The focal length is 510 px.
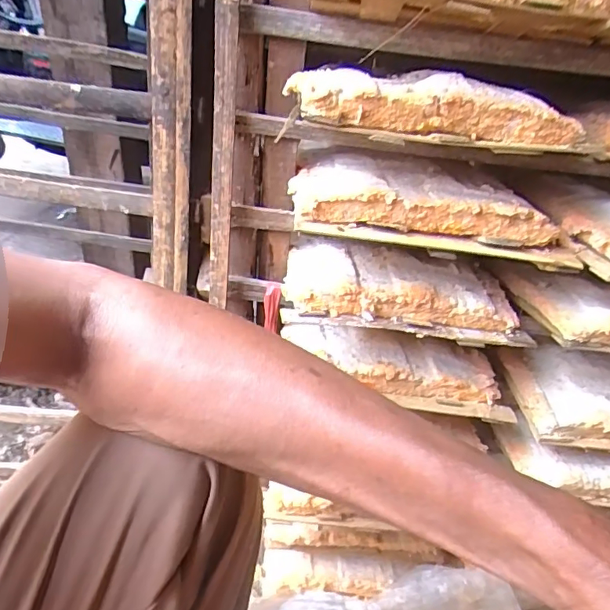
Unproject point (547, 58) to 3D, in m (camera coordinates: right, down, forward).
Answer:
(0.192, -0.195, 0.404)

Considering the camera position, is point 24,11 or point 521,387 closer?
point 521,387

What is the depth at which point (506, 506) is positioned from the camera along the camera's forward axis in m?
0.213

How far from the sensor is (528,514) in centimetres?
20.9

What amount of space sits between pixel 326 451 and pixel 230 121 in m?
0.313

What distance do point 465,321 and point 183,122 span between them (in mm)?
314

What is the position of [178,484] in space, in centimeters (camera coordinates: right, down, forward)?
(-6.5, 9.2, 26.0)

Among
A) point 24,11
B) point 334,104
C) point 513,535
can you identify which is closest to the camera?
point 513,535

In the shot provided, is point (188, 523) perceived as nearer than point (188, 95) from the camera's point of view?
Yes

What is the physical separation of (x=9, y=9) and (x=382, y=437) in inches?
75.32

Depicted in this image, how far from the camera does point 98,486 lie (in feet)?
0.864

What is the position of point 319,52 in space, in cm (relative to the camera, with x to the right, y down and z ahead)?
(1.2, -21.4, 43.1)

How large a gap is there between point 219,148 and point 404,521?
13.65 inches

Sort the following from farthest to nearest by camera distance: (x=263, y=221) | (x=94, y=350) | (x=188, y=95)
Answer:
(x=263, y=221), (x=188, y=95), (x=94, y=350)

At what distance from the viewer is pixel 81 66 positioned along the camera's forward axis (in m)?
0.762

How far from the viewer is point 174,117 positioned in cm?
46.1

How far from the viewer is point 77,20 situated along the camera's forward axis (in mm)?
806

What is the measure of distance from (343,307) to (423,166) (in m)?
0.159

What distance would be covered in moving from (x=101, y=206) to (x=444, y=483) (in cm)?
42.6

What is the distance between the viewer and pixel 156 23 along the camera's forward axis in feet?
1.401

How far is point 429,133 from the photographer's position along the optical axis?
1.257 ft

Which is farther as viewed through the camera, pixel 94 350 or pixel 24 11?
pixel 24 11

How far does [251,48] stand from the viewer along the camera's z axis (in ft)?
1.424
